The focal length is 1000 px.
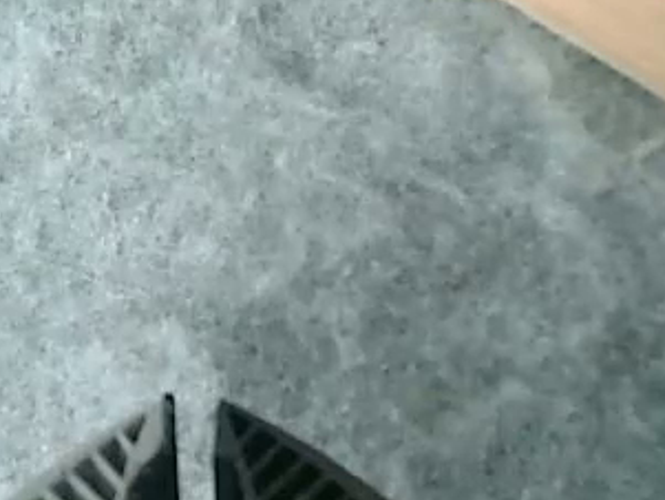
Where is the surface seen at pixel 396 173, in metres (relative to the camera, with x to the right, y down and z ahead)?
(0.008, -0.009, 0.126)

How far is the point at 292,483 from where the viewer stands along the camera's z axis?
0.106 m

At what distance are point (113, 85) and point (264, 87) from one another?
0.022 metres

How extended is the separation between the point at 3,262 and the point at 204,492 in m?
0.043

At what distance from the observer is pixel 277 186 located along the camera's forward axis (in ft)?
0.424

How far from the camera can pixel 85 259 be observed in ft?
0.442

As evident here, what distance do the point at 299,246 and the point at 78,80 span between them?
0.039 metres

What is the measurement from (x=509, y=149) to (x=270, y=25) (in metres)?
0.035

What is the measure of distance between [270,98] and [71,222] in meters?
0.032

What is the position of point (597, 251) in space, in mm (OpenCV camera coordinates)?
(30, 0, 119)

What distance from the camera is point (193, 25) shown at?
0.134 metres

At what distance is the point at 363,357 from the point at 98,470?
3.6cm

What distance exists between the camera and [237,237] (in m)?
0.130

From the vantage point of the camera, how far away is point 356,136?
12.7 centimetres

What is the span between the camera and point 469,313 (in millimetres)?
122

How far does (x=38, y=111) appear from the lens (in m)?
0.138

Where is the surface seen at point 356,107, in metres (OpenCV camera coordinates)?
(0.003, -0.018, 0.128)

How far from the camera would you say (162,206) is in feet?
0.435
